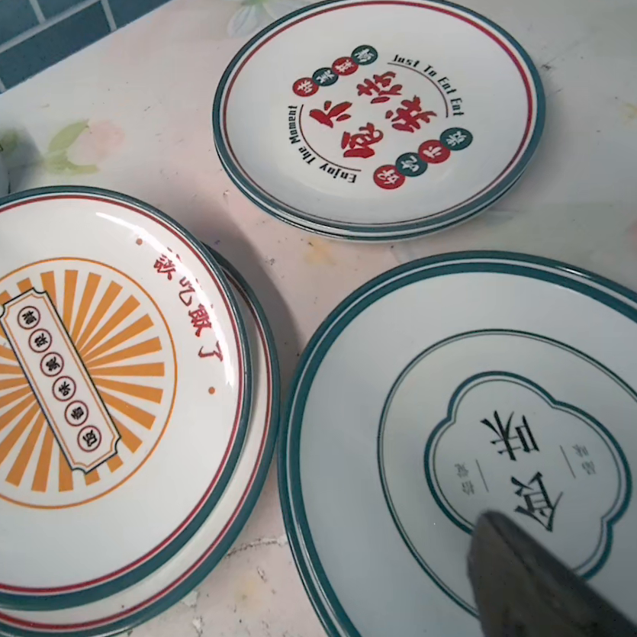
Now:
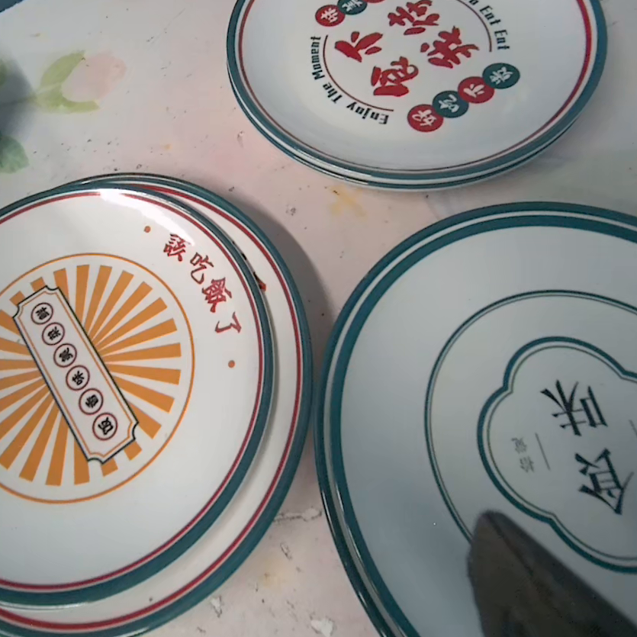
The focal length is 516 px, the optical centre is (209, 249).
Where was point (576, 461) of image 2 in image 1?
[512, 484]
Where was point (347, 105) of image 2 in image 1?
[320, 166]
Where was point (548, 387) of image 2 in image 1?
[487, 416]
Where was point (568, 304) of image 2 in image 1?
[507, 342]
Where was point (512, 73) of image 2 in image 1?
[466, 136]
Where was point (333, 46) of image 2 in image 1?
[308, 114]
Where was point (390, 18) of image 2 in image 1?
[359, 89]
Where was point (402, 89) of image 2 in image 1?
[369, 151]
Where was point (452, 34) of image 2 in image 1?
[413, 102]
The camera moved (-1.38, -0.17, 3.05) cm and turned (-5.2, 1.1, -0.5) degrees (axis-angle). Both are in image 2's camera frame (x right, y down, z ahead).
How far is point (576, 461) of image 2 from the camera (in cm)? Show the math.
Match in image 1: (512, 484)
Lens distortion: small, but non-square pixels can throw off triangulation
Estimated depth ≈ 19.6 cm
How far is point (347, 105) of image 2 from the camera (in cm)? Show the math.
Match in image 1: (320, 166)
Lens distortion: small, but non-square pixels can throw off triangulation
Estimated depth ≈ 29.7 cm
